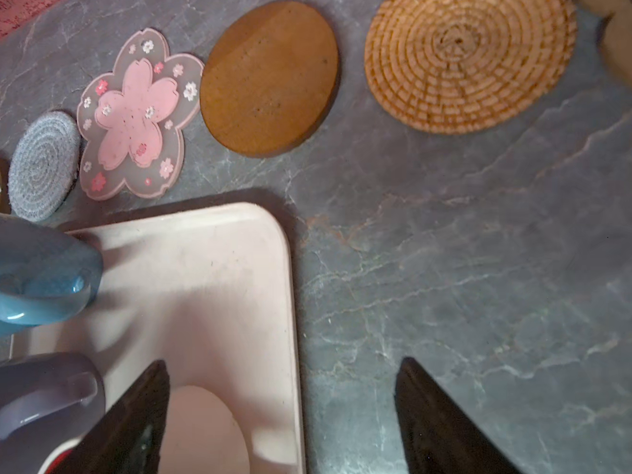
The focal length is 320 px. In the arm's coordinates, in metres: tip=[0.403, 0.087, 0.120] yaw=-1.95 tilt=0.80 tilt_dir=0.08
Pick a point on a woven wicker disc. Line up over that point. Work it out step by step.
Woven wicker disc: pixel (468, 39)
Spot straight below the gripper: (356, 334)
Offset right in the image ≈ 0.074 m
Offset up in the image ≈ 0.154 m
Image right, in the arm's axes = (cos(yaw), sin(yaw)) = (cos(-1.95), sin(-1.95)) = (-0.370, -0.929)
Image up, in the arm's axes = (-sin(yaw), cos(yaw)) = (0.929, -0.370)
Move = offset right × image right + offset up × image up = 0.074 × (-0.370, -0.929) + 0.154 × (0.929, -0.370) = (0.116, -0.126) m
New position = tip + move = (0.403, 0.087) + (0.116, -0.126) = (0.519, -0.039) m
Length of the move = √(0.116² + (-0.126)²) = 0.171 m
Lined up already (within 0.02 m)? 0.171 ≥ 0.02, so no
